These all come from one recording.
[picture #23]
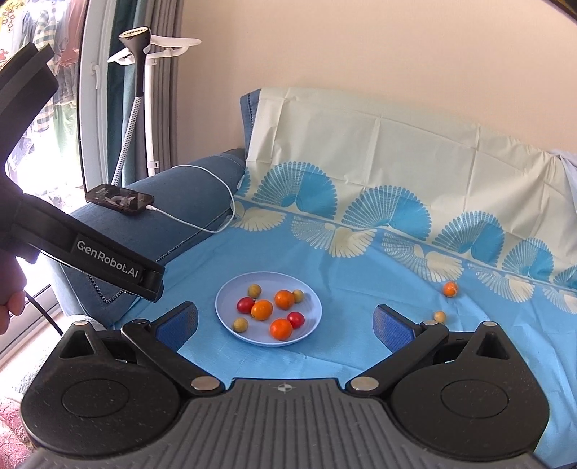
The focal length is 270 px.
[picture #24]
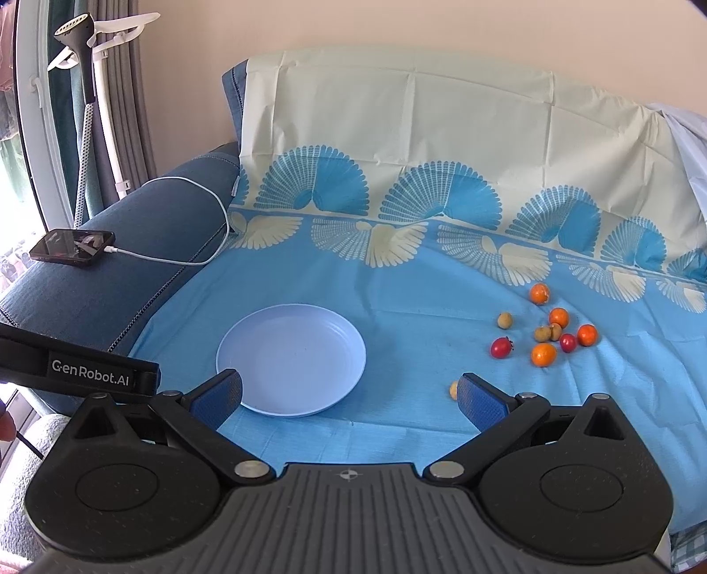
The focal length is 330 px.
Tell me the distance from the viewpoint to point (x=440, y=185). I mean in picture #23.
Maybe 687 mm.
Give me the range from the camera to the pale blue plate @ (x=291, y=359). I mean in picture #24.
That's 429 mm.
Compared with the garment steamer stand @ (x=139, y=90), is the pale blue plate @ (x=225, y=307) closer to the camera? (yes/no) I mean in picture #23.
yes
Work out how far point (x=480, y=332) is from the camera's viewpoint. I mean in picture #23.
73 mm, roughly.
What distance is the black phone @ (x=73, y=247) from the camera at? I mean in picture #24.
Its depth is about 346 mm.
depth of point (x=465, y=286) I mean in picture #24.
Looks like 560 mm.
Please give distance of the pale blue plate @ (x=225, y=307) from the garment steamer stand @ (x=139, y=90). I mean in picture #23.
roughly 775 mm
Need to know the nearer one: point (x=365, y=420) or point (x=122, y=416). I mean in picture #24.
The nearer one is point (x=122, y=416).
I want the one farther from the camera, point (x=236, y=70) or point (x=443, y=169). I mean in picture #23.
Point (x=236, y=70) is deeper.
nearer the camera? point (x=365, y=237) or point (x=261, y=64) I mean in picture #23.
Point (x=365, y=237), I think.
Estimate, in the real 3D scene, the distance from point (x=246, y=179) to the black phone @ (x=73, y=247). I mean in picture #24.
Straight line: 429 mm.
